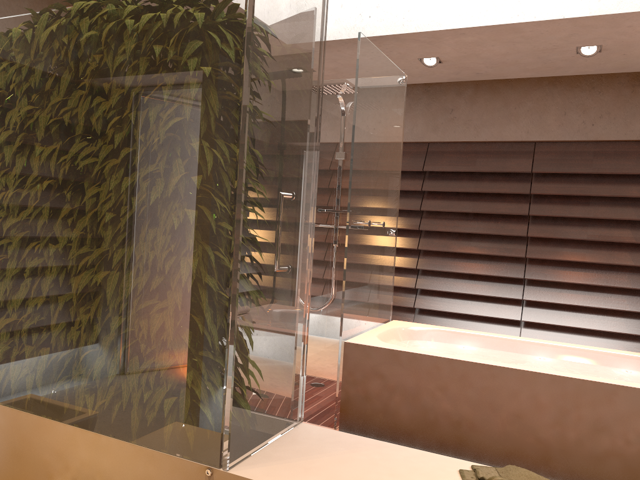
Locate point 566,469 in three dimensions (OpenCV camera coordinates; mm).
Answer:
(1153, 1071, 2591)

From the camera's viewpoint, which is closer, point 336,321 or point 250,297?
point 250,297

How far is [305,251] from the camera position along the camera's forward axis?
1.43 m

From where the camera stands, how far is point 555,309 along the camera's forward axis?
192 inches

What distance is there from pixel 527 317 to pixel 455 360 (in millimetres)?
2426

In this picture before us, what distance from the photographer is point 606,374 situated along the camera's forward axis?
9.90ft

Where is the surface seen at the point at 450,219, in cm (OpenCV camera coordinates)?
(124, -19, 527)

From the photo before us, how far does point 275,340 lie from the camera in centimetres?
132

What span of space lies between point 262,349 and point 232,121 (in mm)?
512

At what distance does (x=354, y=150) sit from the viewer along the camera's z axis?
3.05m

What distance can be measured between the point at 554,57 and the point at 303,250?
3.58 m

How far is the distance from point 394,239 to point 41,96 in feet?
8.96

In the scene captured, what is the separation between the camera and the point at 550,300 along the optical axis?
4.85 meters

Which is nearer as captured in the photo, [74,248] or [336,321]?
[74,248]

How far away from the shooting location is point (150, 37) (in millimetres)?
1258

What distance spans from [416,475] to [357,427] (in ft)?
6.22

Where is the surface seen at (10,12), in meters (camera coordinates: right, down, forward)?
(-0.81, -0.60, 1.46)

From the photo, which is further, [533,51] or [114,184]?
[533,51]

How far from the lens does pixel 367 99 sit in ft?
10.5

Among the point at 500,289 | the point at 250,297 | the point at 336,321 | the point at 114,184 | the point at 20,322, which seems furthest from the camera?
the point at 500,289

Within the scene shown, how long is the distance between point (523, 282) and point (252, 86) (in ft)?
14.4

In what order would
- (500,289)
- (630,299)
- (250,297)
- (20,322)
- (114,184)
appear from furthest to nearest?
(500,289) > (630,299) > (20,322) > (114,184) > (250,297)

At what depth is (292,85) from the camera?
1.31m
